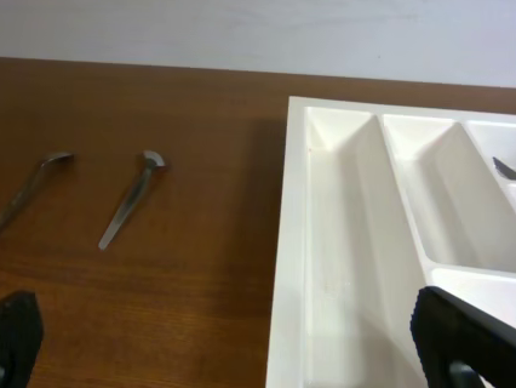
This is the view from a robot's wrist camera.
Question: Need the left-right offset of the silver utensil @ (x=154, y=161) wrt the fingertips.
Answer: 80 mm left.

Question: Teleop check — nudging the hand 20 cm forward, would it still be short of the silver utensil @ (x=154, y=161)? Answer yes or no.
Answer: Yes.

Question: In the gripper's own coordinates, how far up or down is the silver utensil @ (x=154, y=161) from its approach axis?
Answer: 101 mm down.

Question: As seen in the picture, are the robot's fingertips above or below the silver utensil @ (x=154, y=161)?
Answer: Below.

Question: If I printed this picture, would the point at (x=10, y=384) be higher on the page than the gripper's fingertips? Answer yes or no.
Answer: No.

